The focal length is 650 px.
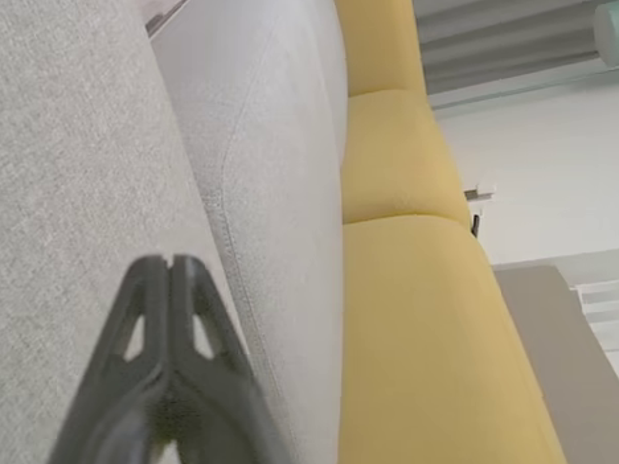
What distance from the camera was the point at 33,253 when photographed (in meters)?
0.184

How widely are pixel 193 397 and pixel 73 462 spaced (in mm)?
15

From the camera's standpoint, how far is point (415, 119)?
2475 mm

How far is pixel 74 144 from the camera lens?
0.222m

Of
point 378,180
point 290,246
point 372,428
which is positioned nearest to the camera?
point 290,246

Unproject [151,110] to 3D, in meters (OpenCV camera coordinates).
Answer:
(-0.081, -0.063, 0.324)

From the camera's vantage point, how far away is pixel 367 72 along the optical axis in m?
2.866

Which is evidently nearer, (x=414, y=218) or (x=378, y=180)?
(x=414, y=218)

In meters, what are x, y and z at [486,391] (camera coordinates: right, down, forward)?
(0.280, 0.263, 1.147)

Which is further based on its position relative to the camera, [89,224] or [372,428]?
[372,428]

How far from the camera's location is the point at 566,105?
3201 mm

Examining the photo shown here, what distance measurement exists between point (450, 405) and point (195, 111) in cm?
68.1

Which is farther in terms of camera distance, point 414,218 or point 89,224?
point 414,218

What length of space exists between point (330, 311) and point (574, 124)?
7.660ft

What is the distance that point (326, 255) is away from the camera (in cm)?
102.9

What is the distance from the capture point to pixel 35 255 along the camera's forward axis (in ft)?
0.606

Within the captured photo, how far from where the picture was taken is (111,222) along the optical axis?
243 millimetres

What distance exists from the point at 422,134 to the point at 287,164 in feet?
5.067

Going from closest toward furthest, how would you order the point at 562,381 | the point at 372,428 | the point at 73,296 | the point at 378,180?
the point at 73,296, the point at 372,428, the point at 562,381, the point at 378,180

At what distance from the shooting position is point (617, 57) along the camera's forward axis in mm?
3226

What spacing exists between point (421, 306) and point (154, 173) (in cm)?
114.5

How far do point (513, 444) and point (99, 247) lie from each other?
37.59 inches

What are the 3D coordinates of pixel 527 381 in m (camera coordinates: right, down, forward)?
(0.366, 0.259, 1.223)
